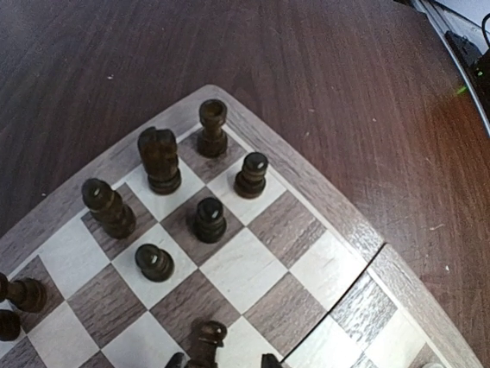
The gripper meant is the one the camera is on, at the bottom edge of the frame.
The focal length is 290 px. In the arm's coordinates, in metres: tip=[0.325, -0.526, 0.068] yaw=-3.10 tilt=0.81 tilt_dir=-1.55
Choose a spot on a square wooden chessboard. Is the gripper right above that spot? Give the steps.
Square wooden chessboard: at (306, 288)
Going straight down, the gripper lands at: (223, 358)
Gap right in the picture ≈ 0.039 m
Gap up in the picture ≈ 0.031 m
Picture right, in the arm's axes = (cos(yaw), sin(yaw)) = (cos(-3.10), sin(-3.10)) = (-0.999, -0.042)
Picture up, in the arm's axes = (-sin(yaw), cos(yaw)) = (0.042, -0.999)
Move = gap right * picture right + gap up * picture up = 0.039 * (-0.999, -0.042) + 0.031 * (0.042, -0.999) = (-0.038, -0.033) m
Goal = tip + move = (0.325, -0.526) + (-0.038, -0.033) = (0.287, -0.559) m
Length of the move = sqrt((-0.038)^2 + (-0.033)^2) = 0.050 m
Lined up (within 0.02 m)? 0.050 >= 0.02, so no
